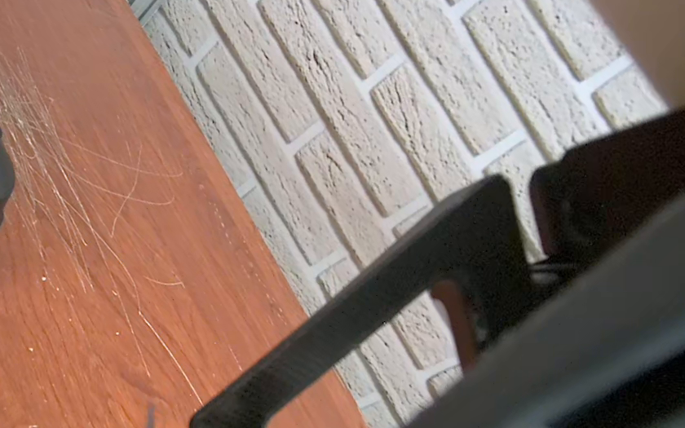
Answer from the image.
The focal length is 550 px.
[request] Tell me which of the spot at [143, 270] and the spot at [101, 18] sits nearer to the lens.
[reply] The spot at [143, 270]
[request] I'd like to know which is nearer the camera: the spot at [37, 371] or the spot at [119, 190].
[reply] The spot at [37, 371]
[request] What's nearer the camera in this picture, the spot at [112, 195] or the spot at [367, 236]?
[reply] The spot at [112, 195]
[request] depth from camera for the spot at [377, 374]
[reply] 60.4 centimetres
